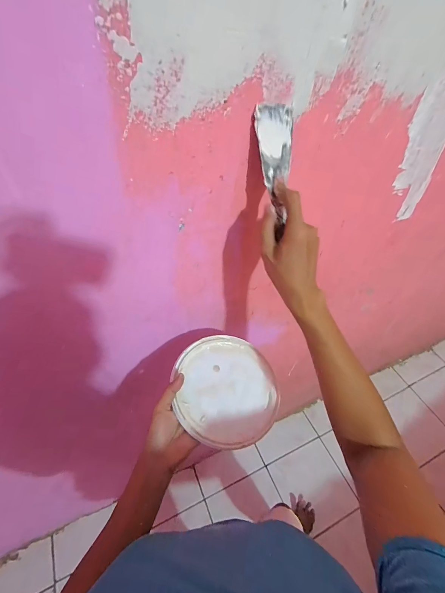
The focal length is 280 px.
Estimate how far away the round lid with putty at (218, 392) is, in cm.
46.2
